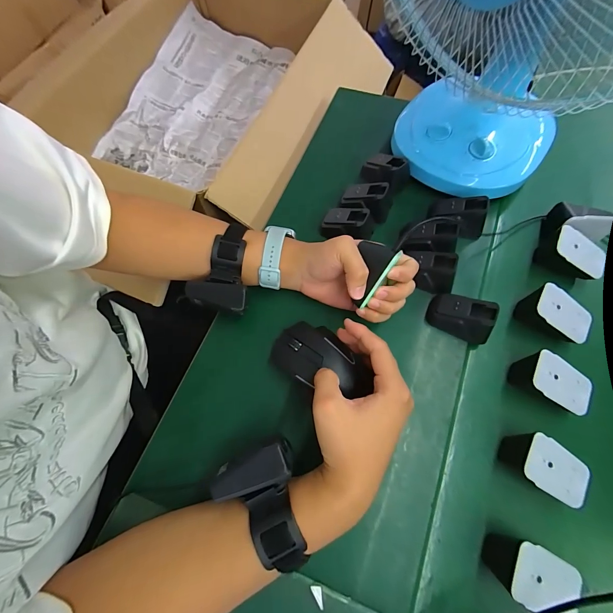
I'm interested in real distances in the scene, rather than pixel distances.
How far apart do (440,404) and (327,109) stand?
0.503 metres

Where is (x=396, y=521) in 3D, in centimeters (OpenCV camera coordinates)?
(8.7, 20.7, 28.6)

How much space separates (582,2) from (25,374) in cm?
54.7

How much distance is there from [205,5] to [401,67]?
0.668 m

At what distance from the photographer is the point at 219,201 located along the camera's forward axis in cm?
43.5

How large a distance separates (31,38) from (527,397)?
1.808m

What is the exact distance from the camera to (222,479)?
244mm

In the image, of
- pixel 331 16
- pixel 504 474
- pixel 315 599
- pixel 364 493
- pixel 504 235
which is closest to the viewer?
pixel 364 493

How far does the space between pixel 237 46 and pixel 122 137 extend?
1.197ft

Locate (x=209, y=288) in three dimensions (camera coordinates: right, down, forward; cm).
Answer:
(-11.1, -2.1, 33.9)

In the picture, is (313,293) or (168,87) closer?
(313,293)

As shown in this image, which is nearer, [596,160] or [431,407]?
[431,407]

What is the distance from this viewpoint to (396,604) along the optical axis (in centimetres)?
26.4

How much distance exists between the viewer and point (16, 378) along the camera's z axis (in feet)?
0.650

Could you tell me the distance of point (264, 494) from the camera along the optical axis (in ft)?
0.787

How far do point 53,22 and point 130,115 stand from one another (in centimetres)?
97.7

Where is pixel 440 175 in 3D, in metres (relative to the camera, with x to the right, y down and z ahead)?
(0.179, -0.175, 0.396)

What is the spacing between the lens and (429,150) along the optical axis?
398 mm

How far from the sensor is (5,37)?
3.406ft

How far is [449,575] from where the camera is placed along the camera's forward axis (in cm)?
27.8

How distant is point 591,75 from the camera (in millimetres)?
320

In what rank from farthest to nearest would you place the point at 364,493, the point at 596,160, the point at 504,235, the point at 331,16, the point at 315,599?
the point at 331,16
the point at 596,160
the point at 504,235
the point at 315,599
the point at 364,493

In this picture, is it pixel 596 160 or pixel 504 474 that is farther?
pixel 596 160
